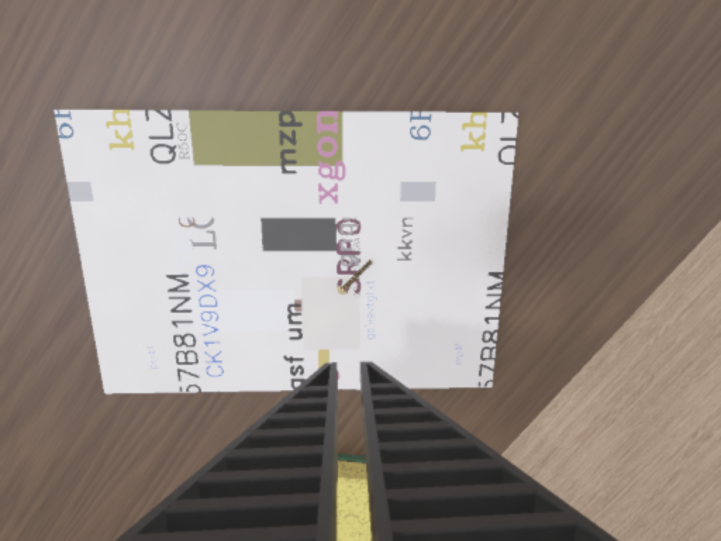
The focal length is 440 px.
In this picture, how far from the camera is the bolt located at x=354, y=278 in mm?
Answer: 230 mm
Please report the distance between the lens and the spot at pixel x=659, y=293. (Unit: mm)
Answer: 1192 mm
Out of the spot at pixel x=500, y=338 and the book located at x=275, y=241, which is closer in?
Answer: the book located at x=275, y=241
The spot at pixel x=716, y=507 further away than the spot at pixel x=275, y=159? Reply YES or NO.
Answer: YES
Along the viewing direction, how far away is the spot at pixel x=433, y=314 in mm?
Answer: 241 mm
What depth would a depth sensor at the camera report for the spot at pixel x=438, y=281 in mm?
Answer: 236 mm
